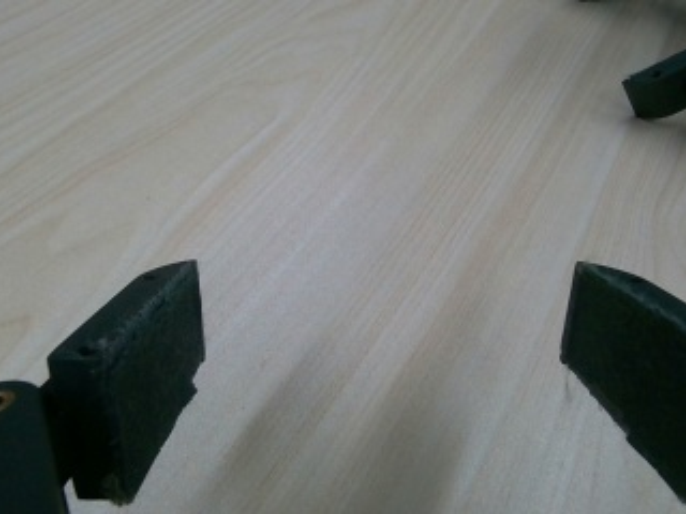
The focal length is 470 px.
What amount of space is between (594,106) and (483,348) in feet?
0.442

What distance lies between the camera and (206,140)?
178 millimetres

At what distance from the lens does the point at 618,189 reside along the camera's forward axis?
18.0cm

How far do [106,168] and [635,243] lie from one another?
194 mm

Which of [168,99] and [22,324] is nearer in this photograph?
[22,324]

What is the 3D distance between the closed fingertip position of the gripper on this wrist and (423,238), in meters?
0.053

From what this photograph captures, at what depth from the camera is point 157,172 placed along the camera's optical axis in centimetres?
16.8

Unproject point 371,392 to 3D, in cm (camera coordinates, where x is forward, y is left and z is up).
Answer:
(13.2, -0.8, -3.9)

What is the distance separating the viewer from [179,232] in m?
0.155

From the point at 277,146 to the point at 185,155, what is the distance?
0.113 feet

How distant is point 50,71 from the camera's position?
19.2 cm

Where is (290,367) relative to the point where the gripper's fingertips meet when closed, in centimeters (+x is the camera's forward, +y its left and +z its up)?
(2.1, 2.5, -2.5)

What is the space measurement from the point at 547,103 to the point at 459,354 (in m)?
0.129

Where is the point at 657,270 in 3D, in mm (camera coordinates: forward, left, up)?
(161, -110, -5)

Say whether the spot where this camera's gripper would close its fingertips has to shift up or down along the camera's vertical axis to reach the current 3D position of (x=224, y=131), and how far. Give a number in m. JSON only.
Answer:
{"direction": "up", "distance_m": 0.055}

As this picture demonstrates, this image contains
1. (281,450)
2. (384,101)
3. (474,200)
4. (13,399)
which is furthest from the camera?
(384,101)

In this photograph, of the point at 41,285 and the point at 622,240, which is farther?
the point at 622,240

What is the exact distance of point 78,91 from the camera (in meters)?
0.187

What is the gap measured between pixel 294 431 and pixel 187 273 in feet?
0.197

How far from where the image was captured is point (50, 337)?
13.3 cm

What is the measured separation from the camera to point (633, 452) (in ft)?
0.420

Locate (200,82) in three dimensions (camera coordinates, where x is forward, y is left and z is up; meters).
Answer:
(0.195, 0.060, 0.074)

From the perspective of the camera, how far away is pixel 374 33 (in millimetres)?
222

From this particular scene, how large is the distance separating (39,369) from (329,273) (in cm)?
8.7

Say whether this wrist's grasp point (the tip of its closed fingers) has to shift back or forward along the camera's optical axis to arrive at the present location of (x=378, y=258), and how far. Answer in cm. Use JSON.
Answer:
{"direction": "forward", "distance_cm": 4.3}

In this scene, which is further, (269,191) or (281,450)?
(269,191)

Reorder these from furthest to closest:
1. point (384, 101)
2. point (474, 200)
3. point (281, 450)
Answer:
1. point (384, 101)
2. point (474, 200)
3. point (281, 450)
